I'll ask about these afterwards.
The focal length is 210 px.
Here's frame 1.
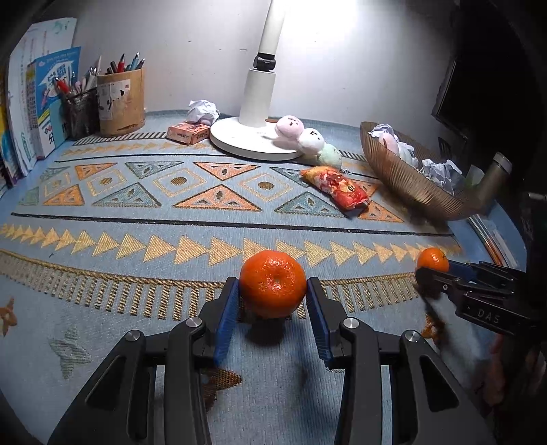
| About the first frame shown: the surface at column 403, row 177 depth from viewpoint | 0.229 meters |
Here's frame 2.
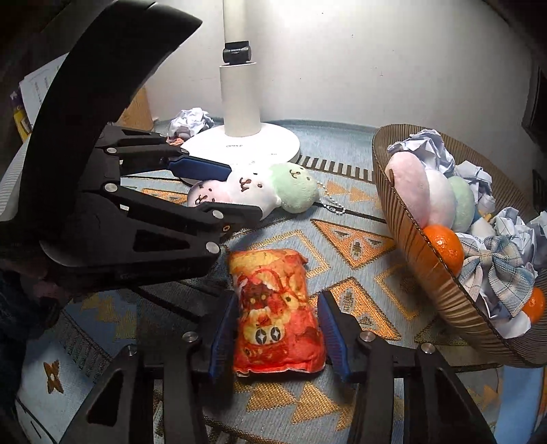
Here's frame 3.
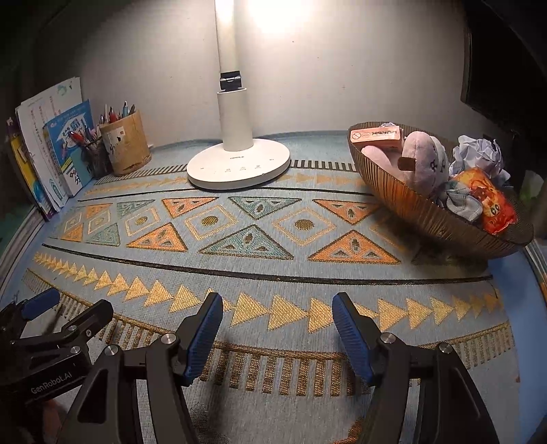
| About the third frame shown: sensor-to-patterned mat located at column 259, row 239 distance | 0.197 meters |
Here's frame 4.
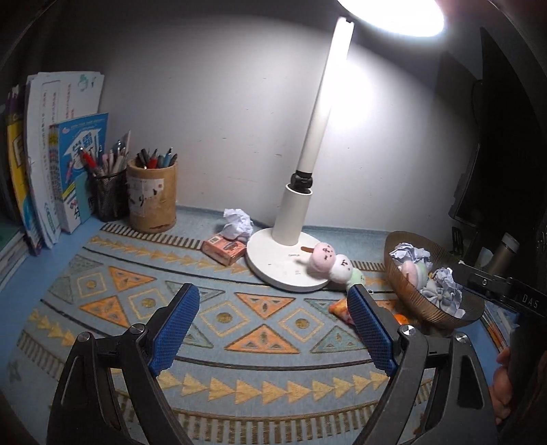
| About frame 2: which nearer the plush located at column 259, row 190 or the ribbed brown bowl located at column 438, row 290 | The ribbed brown bowl |
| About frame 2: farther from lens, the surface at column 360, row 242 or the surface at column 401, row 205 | The surface at column 360, row 242 |
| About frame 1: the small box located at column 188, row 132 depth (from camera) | 0.268 meters |
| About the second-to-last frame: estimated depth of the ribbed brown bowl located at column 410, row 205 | 0.137 meters |
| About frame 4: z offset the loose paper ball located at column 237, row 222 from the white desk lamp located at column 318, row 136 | 0.052 meters |
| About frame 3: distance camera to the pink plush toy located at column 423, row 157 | 0.120 meters |
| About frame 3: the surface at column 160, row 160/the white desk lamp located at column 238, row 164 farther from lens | The surface at column 160, row 160 |
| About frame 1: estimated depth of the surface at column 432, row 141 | 0.438 meters |
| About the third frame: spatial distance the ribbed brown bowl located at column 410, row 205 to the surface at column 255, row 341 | 0.151 meters |
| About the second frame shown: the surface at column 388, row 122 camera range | 0.239 meters |
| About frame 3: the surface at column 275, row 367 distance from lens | 0.117 meters |
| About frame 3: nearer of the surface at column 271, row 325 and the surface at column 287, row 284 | The surface at column 271, row 325 |
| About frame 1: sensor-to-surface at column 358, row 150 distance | 0.404 meters |
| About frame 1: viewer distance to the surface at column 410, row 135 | 0.432 meters |
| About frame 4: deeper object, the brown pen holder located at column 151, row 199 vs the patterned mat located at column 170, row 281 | The brown pen holder |
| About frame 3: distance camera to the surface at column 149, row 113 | 0.331 meters |
